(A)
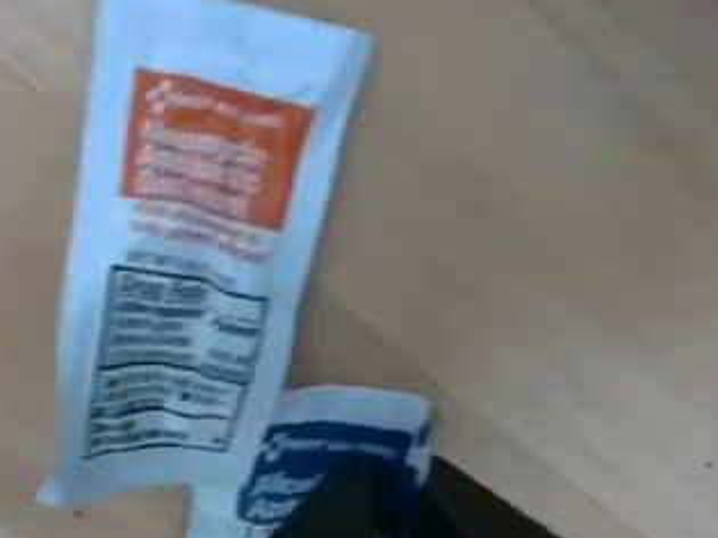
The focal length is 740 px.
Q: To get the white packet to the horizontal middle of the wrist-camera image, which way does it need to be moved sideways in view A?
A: right
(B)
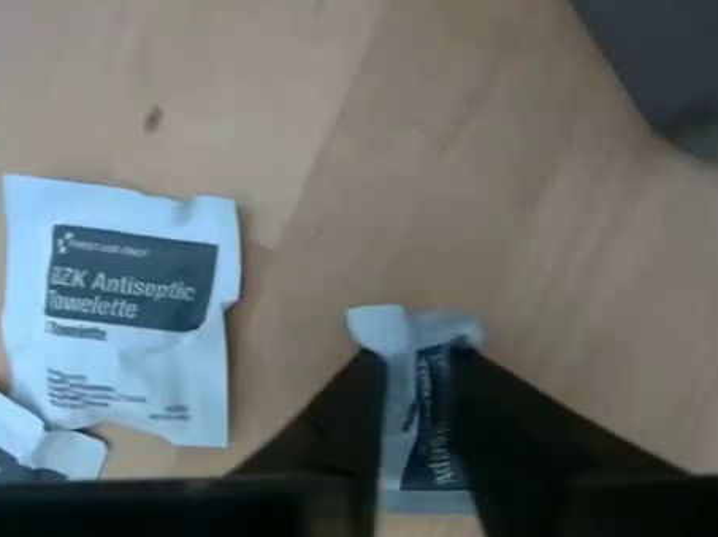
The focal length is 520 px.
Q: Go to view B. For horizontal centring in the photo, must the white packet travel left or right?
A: right
